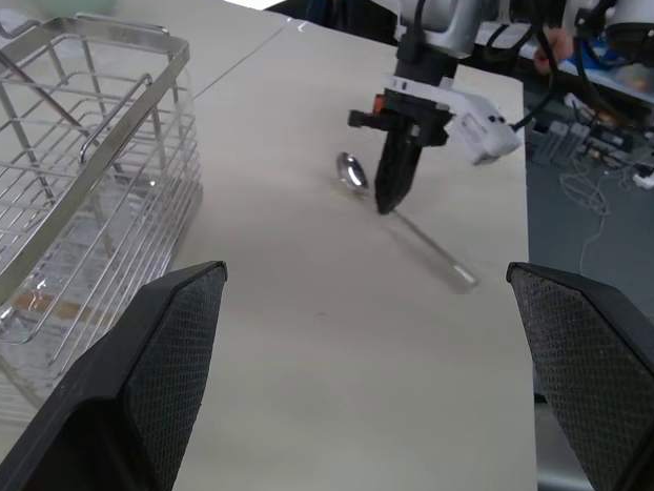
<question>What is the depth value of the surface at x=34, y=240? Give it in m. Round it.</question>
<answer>0.15</answer>
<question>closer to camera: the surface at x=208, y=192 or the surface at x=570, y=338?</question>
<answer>surface at x=570, y=338</answer>
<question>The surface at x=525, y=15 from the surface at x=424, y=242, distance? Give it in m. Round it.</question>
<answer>0.19</answer>
